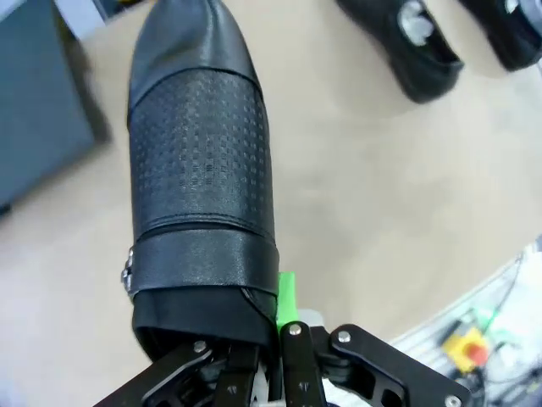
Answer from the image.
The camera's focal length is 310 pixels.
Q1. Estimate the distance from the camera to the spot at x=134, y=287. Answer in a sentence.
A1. The spot at x=134, y=287 lies at roughly 4in from the camera.

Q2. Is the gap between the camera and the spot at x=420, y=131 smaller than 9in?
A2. no

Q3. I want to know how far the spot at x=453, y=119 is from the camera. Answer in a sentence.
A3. In camera coordinates, the spot at x=453, y=119 has a depth of 15in.

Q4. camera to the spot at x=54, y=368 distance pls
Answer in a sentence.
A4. The depth of the spot at x=54, y=368 is 15in.

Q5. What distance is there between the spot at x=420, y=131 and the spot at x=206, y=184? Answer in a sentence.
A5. The direct distance between the spot at x=420, y=131 and the spot at x=206, y=184 works out to 15in.

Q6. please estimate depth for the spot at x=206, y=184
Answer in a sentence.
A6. Seen from the camera, the spot at x=206, y=184 lies at a depth of 4in.

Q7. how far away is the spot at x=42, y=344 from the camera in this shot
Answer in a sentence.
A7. The camera sees the spot at x=42, y=344 at a depth of 14in.

